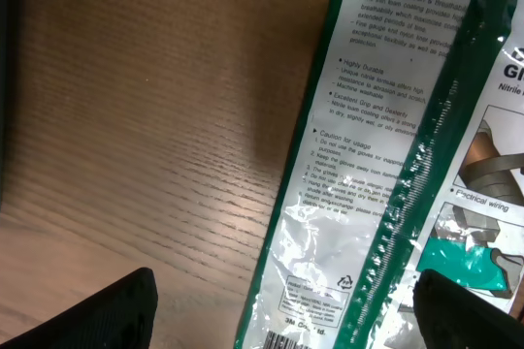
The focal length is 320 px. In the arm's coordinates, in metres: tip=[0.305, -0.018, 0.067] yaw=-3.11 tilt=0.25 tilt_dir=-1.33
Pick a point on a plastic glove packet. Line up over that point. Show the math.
Plastic glove packet: pixel (377, 223)
Where the gripper would land: (288, 214)
Error right in the image ≈ 0.044 m
Error up in the image ≈ -0.002 m
Image right, in the arm's axes = (cos(yaw), sin(yaw)) = (cos(-3.11), sin(-3.11)) = (-1.000, -0.032)
Image up, in the arm's axes = (-sin(yaw), cos(yaw)) = (0.032, -1.000)
Move = error right · image right + error up · image up = 0.044 · (-1.000, -0.032) + (-0.002) · (0.032, -1.000) = (-0.044, 0.001) m
Target = tip + move = (0.305, -0.018) + (-0.044, 0.001) = (0.261, -0.017) m
Distance to move = √((-0.044)² + 0.001²) = 0.044 m
Lined up before the move (within 0.02 m)? 0.044 ≥ 0.02, so no
